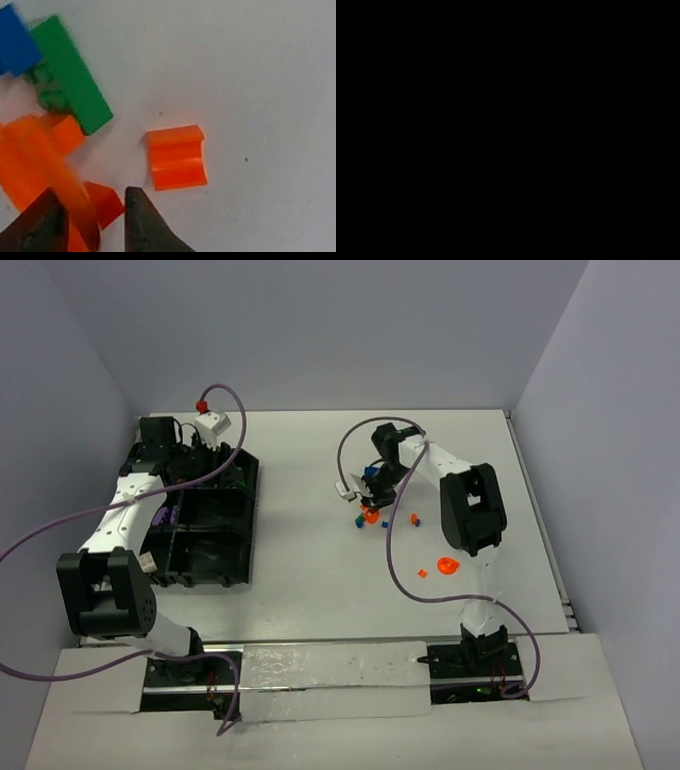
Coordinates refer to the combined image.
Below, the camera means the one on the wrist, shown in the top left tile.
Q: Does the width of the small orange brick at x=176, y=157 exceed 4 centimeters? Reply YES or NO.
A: NO.
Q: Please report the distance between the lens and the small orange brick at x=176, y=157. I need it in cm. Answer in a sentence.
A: In camera coordinates, the small orange brick at x=176, y=157 has a depth of 15.9 centimeters.
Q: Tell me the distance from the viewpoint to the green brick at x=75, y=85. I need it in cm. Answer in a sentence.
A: The green brick at x=75, y=85 appears at a camera distance of 14.7 centimeters.
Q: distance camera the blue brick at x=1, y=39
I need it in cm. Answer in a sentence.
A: From the viewpoint of this photo, the blue brick at x=1, y=39 is 14.1 centimeters away.
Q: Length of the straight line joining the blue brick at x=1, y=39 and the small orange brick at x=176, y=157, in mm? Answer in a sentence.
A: Measured in 3D, the distance from the blue brick at x=1, y=39 to the small orange brick at x=176, y=157 is 59 millimeters.
